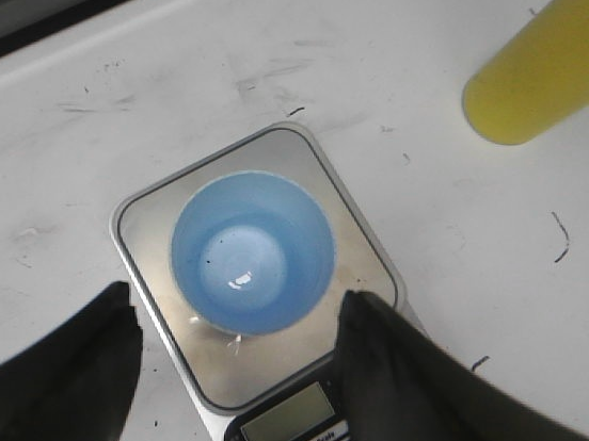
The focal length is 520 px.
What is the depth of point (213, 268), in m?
0.310
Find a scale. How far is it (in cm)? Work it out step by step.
Position in the image: (260, 389)
Endpoints: (173, 358), (382, 250)
Size in the image = √((382 - 173)² + (358 - 250)²) = 235 px
Physical size ≈ 14.2 cm
Depth = focal length · physical size / size in the image = 520 · 14.2 / 235 = 31.4 cm
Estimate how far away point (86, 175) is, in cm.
36.2
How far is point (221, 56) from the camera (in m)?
0.392
